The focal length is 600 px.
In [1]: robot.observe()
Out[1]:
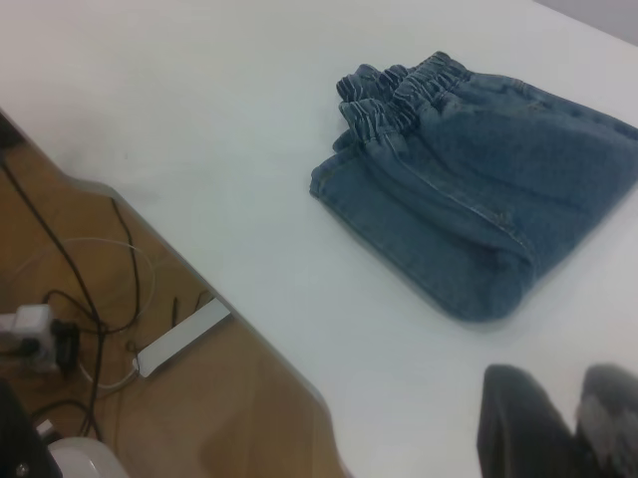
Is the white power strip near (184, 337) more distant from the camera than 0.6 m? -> Yes
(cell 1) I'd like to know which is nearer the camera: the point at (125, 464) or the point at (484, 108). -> The point at (484, 108)
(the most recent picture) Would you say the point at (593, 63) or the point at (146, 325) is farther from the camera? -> The point at (146, 325)
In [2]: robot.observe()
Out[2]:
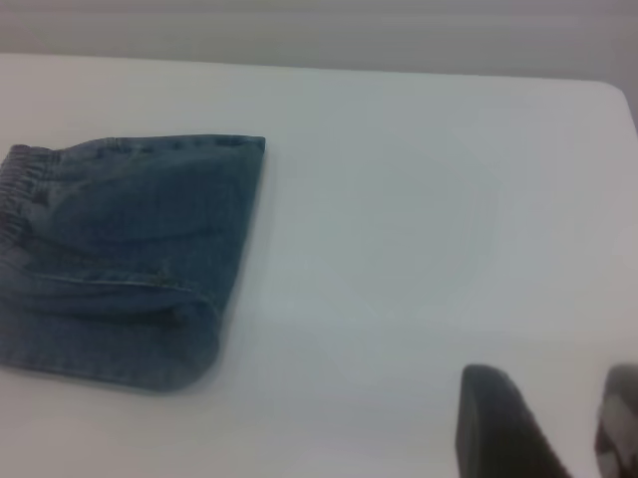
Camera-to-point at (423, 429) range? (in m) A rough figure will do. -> Approx. 0.45 m
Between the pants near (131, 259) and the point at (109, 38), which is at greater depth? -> The point at (109, 38)
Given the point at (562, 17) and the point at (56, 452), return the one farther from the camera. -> The point at (562, 17)
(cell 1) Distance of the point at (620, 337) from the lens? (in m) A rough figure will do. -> Approx. 0.48 m
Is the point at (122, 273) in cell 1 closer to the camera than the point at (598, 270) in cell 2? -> No
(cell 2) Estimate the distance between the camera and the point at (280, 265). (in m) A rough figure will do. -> Approx. 0.55 m
